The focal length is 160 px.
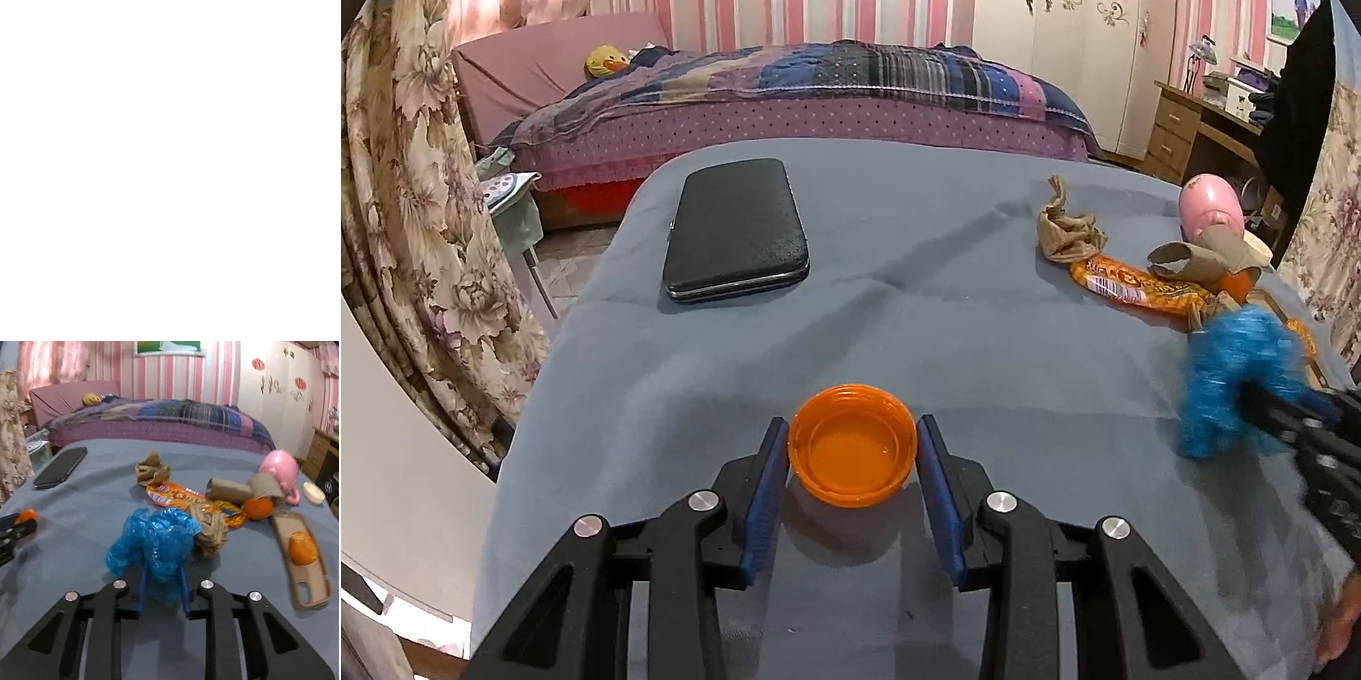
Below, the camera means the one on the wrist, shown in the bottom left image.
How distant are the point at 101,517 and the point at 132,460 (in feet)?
0.502

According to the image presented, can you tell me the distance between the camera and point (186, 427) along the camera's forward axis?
1005 millimetres

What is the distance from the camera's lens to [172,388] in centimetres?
231.8

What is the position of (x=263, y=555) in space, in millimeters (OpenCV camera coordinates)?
(108, 50, 156)

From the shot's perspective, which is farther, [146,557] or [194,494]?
[194,494]

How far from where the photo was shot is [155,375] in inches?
85.60

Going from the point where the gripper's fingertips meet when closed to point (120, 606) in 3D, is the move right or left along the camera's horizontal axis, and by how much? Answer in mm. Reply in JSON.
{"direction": "left", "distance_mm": 18}

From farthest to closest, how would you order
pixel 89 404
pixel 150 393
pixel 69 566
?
pixel 150 393
pixel 89 404
pixel 69 566

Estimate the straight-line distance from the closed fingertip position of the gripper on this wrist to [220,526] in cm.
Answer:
6.1

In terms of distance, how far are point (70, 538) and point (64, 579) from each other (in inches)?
2.15

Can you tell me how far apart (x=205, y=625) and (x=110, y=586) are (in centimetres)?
8.7

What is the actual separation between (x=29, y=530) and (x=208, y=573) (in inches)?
8.28

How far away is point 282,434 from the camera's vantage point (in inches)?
73.16

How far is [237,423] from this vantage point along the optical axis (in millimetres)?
915

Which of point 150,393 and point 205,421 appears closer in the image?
point 205,421

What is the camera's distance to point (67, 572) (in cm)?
12.9

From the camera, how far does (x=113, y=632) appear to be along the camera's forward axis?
0.045 metres

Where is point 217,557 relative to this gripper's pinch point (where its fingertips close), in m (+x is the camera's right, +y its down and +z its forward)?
(0.054, 0.010, 0.026)

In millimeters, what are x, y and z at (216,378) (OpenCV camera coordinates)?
(850, -2311, 2024)

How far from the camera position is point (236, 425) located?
91.6 centimetres

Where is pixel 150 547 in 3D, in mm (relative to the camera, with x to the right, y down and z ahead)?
(-12, 25, 104)

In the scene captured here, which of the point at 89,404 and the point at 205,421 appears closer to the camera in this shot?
the point at 205,421

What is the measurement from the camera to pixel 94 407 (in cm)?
149.5

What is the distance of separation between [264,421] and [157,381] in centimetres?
199.8

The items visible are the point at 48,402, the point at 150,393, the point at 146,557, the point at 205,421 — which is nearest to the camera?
the point at 146,557

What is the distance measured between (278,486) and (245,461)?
13.0cm

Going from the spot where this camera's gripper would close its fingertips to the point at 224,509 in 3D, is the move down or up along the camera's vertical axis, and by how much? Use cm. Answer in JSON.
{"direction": "up", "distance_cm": 3.9}
